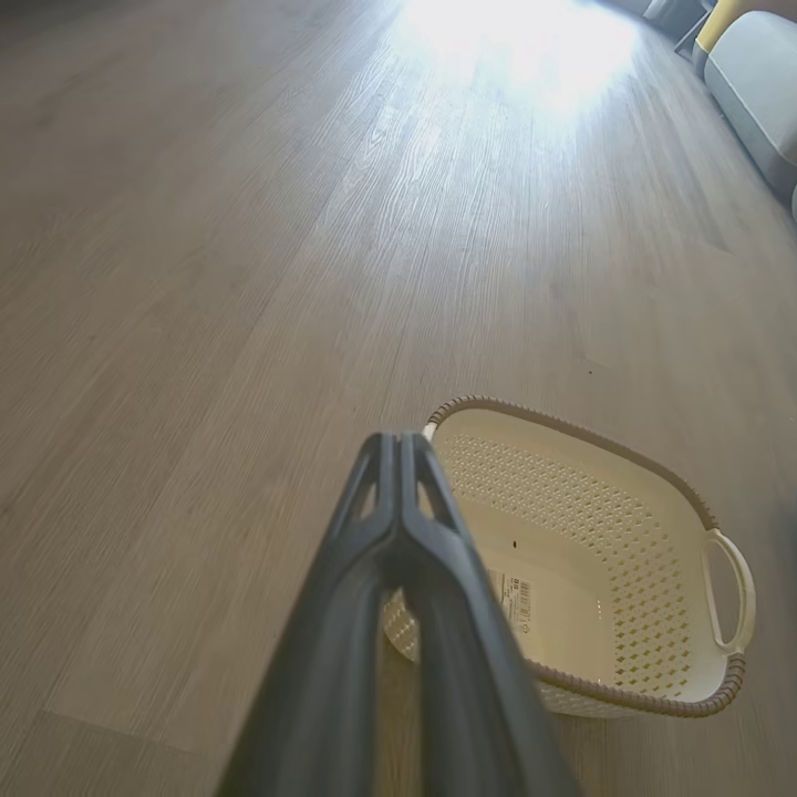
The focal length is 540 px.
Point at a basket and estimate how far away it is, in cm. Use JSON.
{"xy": [597, 535], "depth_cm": 59.1}
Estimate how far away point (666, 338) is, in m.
0.973
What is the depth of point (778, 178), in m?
1.655
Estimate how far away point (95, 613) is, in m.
0.443
